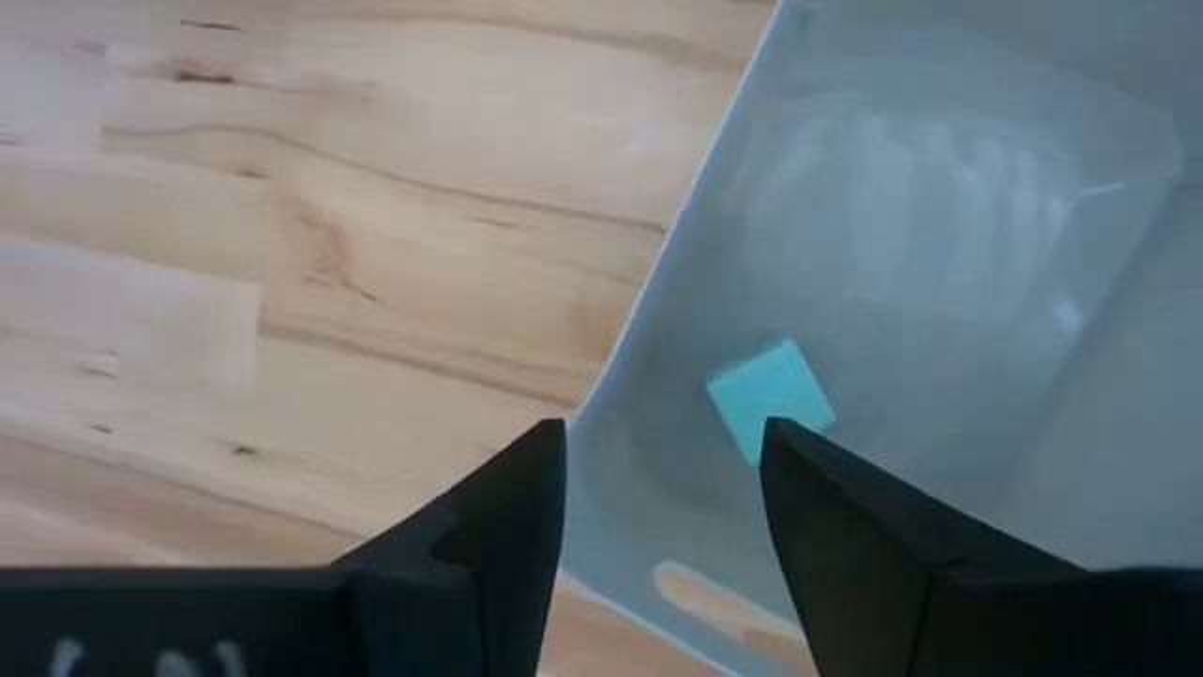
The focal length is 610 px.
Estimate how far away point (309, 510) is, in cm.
26.2
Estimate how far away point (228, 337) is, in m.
0.261
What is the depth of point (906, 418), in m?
0.208
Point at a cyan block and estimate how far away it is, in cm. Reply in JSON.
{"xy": [765, 386], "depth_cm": 20.6}
